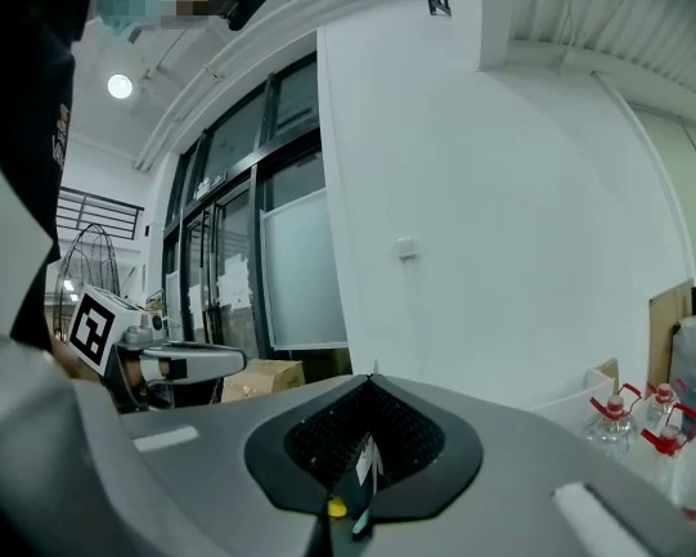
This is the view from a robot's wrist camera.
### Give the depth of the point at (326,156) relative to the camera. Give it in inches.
42.8 in.

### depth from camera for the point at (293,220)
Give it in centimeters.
161.1 cm.

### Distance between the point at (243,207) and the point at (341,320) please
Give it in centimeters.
157.7 cm.

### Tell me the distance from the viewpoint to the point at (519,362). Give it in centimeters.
61.9 cm.

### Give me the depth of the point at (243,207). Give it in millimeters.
1890 mm.

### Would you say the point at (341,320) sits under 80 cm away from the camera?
No.

